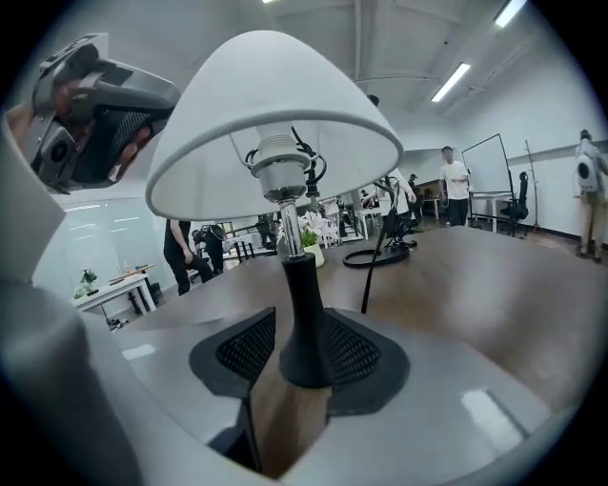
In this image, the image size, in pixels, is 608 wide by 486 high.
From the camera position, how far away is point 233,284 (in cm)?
46.7

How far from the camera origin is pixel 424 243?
42.8cm

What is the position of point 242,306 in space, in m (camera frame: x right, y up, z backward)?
(-0.147, -0.152, -0.316)

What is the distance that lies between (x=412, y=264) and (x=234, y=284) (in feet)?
1.805

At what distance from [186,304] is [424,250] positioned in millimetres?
760

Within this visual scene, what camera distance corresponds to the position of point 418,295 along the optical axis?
207 millimetres

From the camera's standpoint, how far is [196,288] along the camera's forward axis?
48.4 centimetres

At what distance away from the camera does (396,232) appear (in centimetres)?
38.7

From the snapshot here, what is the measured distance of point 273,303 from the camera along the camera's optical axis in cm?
30.7

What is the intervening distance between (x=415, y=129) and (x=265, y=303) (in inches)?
192.01

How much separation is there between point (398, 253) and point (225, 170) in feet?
1.448

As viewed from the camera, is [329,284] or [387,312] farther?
[329,284]

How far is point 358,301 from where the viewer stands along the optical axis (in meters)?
0.248

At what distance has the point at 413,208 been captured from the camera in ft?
8.392

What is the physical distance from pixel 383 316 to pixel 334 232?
0.337 meters

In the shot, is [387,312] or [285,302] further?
[285,302]

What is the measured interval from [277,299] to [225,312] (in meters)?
0.130

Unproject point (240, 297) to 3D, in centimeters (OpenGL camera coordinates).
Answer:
(-17.1, -14.9, -36.0)

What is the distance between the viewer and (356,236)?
359.7 centimetres

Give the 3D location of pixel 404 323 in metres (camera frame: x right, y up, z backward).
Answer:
(0.142, -0.114, -0.165)
